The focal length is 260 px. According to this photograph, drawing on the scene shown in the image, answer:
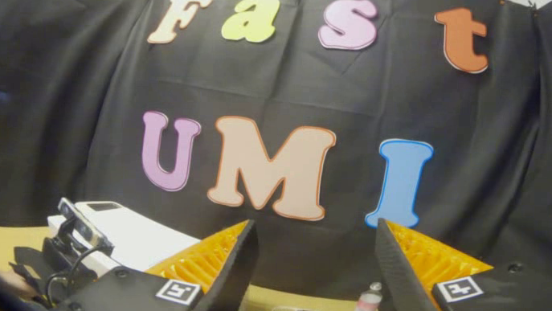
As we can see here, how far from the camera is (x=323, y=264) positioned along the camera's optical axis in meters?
0.731

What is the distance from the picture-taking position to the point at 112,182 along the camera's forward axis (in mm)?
895

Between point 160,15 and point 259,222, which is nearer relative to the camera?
point 259,222

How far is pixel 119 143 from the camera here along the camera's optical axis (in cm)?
89.6

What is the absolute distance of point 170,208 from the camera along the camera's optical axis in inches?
33.00

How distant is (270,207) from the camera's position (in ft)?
2.485

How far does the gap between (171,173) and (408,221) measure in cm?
76.2

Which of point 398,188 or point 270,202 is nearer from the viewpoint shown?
point 398,188

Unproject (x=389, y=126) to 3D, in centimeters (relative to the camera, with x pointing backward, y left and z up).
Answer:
(-65.1, -31.0, 8.4)

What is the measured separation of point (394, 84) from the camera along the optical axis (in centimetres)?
63.4

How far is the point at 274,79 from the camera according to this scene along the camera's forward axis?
737 mm

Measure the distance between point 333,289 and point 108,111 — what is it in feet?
3.769

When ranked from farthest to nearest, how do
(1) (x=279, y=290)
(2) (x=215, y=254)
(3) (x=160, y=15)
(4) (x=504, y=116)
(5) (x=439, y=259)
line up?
1. (3) (x=160, y=15)
2. (1) (x=279, y=290)
3. (4) (x=504, y=116)
4. (2) (x=215, y=254)
5. (5) (x=439, y=259)

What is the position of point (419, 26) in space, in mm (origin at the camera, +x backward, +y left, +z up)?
(-590, -429, 431)

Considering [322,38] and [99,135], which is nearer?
[322,38]

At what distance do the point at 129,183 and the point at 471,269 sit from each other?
103.5 centimetres

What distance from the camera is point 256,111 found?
29.70 inches

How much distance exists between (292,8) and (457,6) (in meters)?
0.570

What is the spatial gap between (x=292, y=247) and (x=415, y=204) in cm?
39.3

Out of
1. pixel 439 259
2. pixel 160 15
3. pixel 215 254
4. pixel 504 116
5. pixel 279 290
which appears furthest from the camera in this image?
pixel 160 15

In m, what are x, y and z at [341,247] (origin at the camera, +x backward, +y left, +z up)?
(-0.712, -0.184, -0.320)

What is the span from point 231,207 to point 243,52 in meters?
0.561

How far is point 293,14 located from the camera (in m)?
0.718
